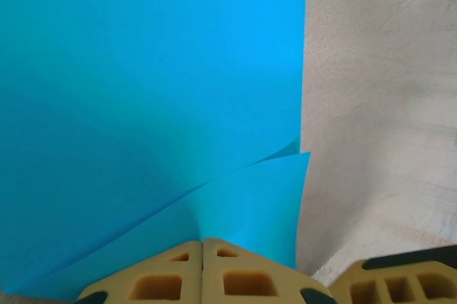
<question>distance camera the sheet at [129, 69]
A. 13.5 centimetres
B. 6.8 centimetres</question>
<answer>B</answer>
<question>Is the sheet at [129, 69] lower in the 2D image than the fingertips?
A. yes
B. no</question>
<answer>B</answer>
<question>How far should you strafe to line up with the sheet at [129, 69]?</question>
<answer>1.6 centimetres left</answer>
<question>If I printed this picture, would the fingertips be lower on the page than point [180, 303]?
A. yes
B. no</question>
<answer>B</answer>
